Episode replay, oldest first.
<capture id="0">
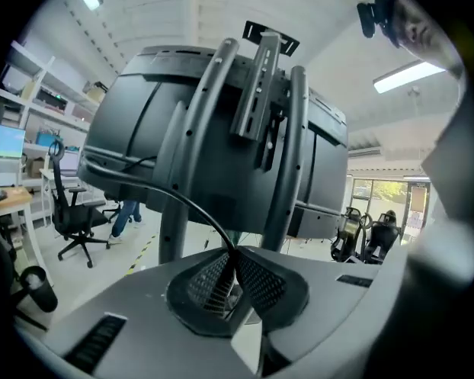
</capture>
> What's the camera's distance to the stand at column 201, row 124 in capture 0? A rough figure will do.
about 18 cm
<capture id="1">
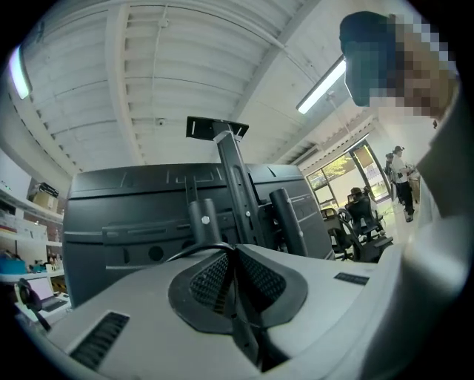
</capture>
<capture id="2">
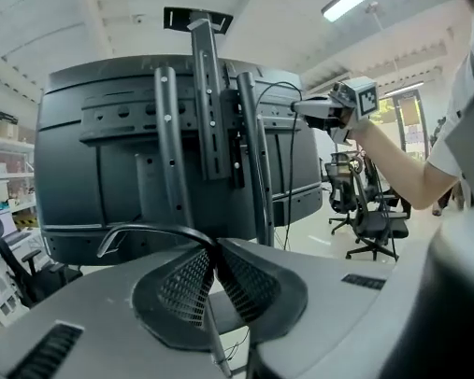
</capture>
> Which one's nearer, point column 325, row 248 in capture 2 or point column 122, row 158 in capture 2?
point column 122, row 158 in capture 2
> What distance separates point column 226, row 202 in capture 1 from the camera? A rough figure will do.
about 37 cm
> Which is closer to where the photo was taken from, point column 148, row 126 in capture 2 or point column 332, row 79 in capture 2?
point column 148, row 126 in capture 2
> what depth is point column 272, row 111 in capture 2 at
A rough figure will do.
about 40 cm
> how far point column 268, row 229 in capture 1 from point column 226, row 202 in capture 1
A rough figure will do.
about 16 cm
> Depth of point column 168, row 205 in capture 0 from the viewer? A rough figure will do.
about 17 cm
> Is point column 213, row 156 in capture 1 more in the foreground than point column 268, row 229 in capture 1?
nope
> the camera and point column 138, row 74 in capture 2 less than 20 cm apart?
nope
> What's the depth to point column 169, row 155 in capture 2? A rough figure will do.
about 25 cm
